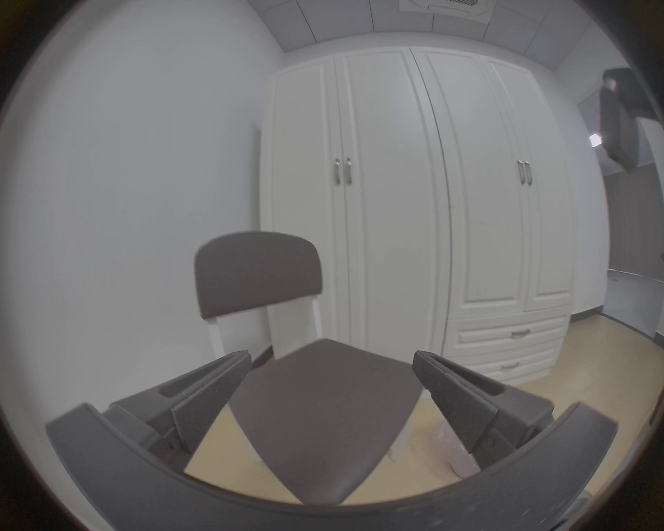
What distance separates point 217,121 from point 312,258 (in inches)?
34.29

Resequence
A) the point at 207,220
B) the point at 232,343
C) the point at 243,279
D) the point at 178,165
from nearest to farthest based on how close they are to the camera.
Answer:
1. the point at 243,279
2. the point at 178,165
3. the point at 207,220
4. the point at 232,343

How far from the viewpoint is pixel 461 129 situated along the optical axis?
510mm

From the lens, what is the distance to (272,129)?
2.302 ft

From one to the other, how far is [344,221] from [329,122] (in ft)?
1.47

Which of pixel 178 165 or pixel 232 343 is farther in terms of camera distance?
pixel 232 343

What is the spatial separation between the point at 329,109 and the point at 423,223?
0.63 meters

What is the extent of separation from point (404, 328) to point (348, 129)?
0.85 metres

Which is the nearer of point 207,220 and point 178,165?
point 178,165

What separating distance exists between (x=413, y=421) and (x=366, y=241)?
804 millimetres

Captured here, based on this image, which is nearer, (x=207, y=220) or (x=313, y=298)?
(x=313, y=298)

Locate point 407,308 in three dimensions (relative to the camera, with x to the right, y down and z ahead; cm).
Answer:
(29.7, 16.5, 66.3)

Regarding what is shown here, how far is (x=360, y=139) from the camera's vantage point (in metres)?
0.62

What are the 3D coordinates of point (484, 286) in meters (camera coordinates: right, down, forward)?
(0.606, 0.079, 0.574)

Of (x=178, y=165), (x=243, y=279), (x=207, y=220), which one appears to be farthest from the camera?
(x=207, y=220)

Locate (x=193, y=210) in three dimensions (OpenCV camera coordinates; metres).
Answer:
(-0.574, -0.233, 0.612)

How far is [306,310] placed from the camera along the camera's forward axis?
0.76 meters

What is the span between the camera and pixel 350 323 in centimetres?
72.8

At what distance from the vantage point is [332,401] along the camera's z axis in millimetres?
312

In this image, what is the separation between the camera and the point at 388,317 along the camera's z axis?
0.69 metres

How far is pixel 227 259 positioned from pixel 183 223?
0.41 m

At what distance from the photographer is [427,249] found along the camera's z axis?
61.8 cm

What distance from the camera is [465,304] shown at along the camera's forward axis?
0.60 meters
